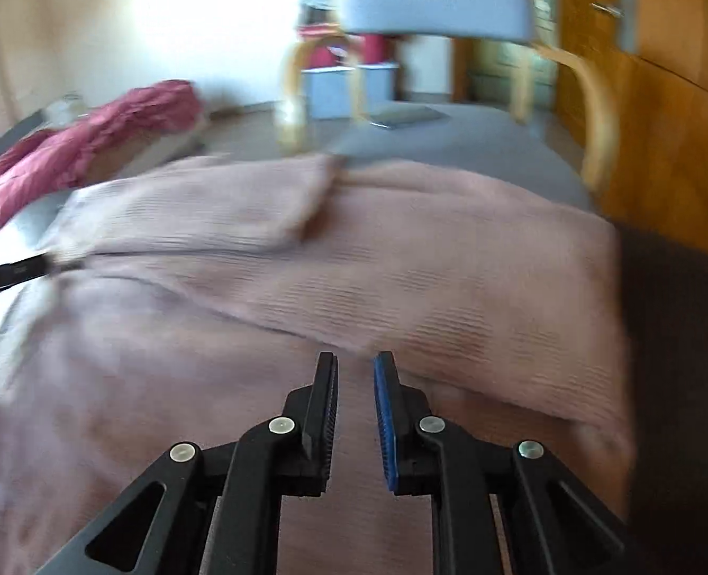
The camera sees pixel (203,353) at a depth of 15.0 centimeters.
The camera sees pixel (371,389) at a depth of 13.1 centimeters.
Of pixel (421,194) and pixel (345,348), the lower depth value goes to pixel (345,348).
